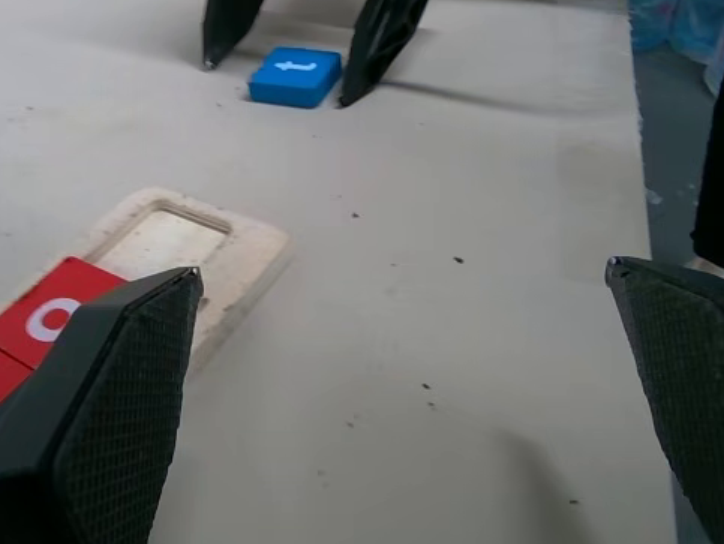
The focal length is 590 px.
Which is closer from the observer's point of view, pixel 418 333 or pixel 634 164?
pixel 418 333

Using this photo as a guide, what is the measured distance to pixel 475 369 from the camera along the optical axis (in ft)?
0.489

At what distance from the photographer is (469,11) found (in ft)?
0.970

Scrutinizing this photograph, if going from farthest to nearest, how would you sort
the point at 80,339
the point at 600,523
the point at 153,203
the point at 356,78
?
1. the point at 356,78
2. the point at 153,203
3. the point at 600,523
4. the point at 80,339

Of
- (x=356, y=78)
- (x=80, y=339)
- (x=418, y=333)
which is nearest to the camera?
(x=80, y=339)

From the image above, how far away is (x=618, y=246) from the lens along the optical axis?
0.178m

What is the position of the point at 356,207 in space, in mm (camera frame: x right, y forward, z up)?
(-2, 194, 21)

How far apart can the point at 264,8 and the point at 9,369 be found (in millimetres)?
234

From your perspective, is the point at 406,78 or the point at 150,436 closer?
the point at 150,436

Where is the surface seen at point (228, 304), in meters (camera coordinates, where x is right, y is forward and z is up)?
(-0.037, 0.164, -0.009)

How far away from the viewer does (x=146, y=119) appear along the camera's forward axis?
23.7 cm

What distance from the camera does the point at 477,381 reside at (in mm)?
147

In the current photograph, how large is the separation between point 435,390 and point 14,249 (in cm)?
13.9

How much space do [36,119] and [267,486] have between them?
0.636 feet

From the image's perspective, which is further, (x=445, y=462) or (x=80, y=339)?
(x=445, y=462)

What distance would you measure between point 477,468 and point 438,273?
5.9cm

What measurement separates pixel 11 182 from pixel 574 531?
8.28 inches

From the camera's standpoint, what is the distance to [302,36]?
28.3 centimetres

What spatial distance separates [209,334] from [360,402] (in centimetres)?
4.4

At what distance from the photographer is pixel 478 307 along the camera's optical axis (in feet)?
0.535

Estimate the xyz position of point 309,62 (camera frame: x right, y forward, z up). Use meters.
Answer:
(-0.022, 0.242, 0.087)

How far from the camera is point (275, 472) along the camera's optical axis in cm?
13.2

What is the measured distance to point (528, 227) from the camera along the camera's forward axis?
185mm
